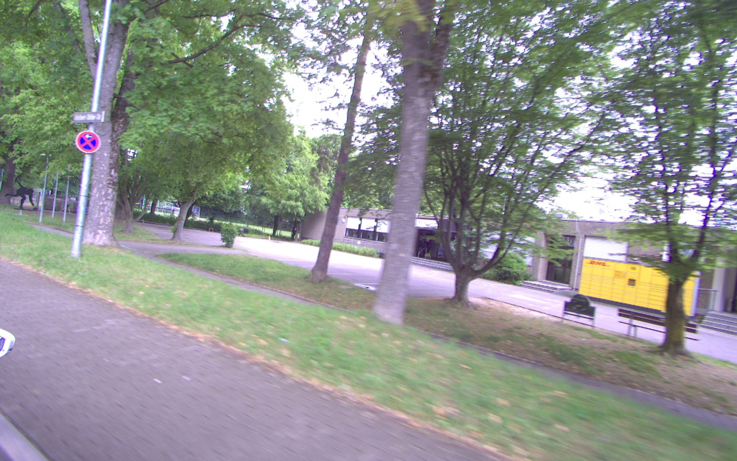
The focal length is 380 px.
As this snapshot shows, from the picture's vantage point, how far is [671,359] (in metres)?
9.85

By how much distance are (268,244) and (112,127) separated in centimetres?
2388

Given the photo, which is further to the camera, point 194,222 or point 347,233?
point 194,222

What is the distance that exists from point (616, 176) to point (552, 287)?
9.86m

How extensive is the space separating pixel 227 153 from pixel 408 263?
1101 cm

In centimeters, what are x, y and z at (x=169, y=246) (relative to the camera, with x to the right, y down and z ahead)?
(-1100, 30, 2076)

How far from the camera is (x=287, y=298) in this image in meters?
11.8

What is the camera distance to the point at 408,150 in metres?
5.51

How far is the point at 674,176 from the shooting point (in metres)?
8.05

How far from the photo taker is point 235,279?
14.1m

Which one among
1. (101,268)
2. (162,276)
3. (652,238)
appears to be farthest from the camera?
(652,238)

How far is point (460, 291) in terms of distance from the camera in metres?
13.5

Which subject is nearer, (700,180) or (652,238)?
(700,180)

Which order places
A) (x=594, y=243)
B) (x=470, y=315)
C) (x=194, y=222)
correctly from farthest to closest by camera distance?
(x=194, y=222) > (x=594, y=243) > (x=470, y=315)

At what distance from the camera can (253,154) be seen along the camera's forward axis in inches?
534

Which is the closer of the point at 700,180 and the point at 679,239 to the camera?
the point at 700,180

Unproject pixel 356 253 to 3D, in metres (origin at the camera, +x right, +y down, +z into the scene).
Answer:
(-1.30, 1.15, 35.14)

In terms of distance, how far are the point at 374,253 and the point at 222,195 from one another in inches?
827

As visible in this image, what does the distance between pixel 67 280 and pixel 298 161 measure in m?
42.2

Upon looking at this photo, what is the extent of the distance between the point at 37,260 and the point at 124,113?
518cm

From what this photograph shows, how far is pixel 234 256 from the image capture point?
1953 cm

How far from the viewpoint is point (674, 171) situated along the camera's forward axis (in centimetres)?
802

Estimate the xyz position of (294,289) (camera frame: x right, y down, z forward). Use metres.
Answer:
(-2.65, 1.62, 13.21)
